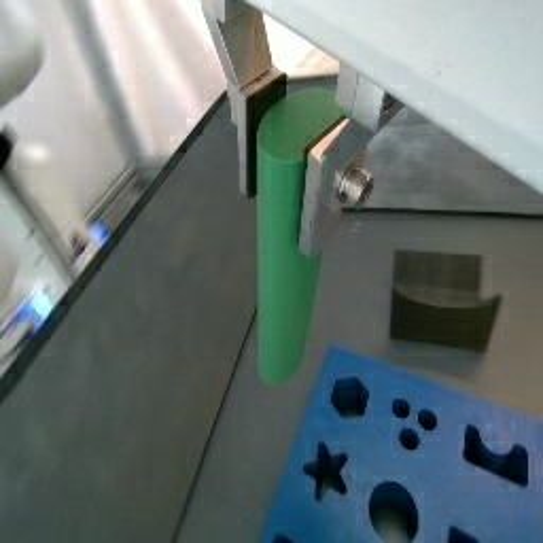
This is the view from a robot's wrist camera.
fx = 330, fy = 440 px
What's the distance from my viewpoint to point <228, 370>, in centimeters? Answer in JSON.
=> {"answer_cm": 47.9}
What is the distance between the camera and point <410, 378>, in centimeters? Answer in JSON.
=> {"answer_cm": 37.2}
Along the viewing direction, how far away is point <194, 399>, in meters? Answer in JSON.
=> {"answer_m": 0.435}
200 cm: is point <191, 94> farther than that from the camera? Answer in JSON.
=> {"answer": false}
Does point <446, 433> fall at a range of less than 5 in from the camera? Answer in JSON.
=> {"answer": false}
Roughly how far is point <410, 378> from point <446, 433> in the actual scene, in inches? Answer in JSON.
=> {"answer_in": 2.2}
